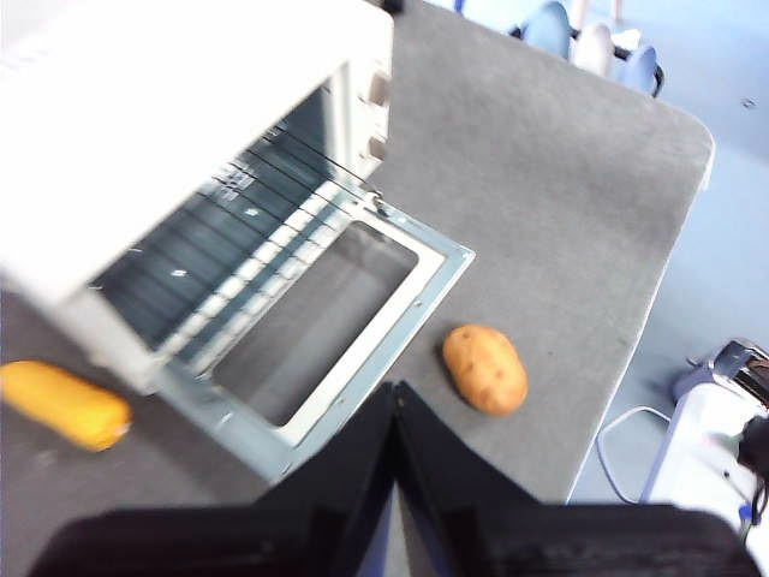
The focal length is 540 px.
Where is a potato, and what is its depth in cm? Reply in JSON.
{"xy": [482, 360], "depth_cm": 50.1}
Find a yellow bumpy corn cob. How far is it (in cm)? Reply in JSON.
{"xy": [54, 397], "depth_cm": 47.1}
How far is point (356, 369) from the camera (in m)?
0.488
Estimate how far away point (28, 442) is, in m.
0.487
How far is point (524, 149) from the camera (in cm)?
69.0
